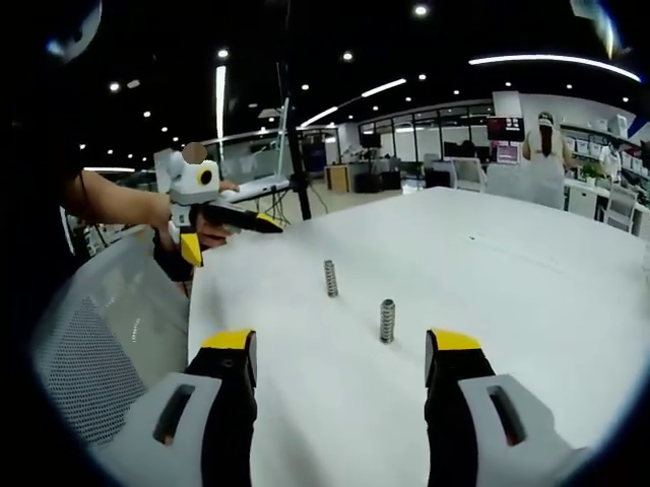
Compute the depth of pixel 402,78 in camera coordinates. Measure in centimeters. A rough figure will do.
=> I'd say 372 cm.
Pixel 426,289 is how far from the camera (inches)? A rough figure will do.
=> Approximately 12 in.
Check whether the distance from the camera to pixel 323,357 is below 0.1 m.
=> Nope.
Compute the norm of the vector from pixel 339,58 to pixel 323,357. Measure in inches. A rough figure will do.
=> 177 in
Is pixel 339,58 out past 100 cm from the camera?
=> Yep.
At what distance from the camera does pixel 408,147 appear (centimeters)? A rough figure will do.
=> Looks like 537 cm.
